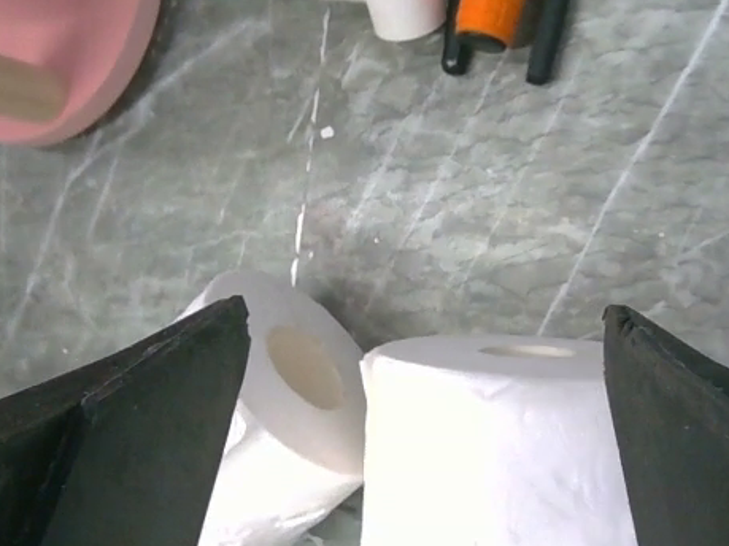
The arm's lateral step to align the jaws with the upright roll at <499, 473> is 2.1cm right.
